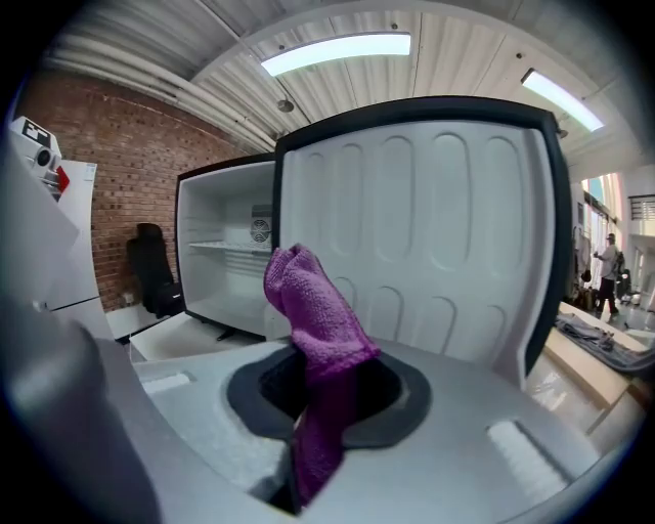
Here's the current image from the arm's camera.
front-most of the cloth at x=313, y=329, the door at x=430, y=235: the cloth
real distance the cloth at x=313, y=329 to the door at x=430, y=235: 140mm
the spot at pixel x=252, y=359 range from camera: 64mm
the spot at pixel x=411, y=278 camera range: 154mm
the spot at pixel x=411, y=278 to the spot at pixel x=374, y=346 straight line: 102mm
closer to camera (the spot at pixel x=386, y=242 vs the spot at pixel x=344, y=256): the spot at pixel x=386, y=242
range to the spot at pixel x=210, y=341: 333mm
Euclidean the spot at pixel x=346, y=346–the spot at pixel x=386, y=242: 123mm
